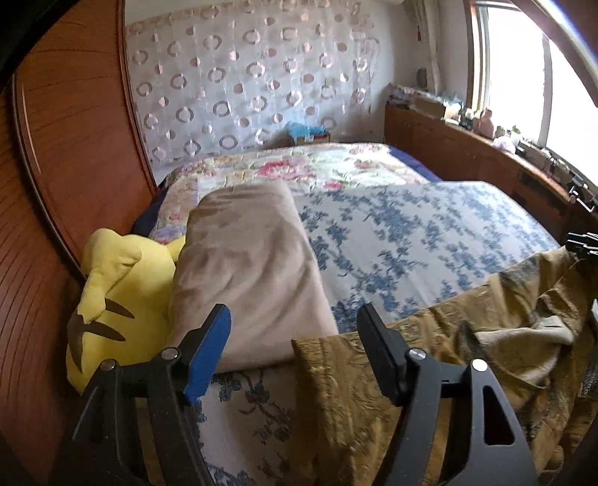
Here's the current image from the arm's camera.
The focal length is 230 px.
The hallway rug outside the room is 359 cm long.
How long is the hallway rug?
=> 359 cm
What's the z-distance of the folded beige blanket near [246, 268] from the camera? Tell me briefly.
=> About 21.1 cm.
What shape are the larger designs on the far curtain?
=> Rings
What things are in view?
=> Bed, bedding, plush toy, patterned fabric, curtain, window, wooden ledge, gripper
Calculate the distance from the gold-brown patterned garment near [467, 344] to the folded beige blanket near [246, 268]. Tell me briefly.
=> Straight line: 21.1 cm.
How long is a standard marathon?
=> A standard marathon is about 42.2 kilometres long.
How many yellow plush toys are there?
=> There is one yellow plush toy.
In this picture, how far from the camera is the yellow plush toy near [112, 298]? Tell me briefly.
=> Roughly 31.2 cm from the viewpoint.
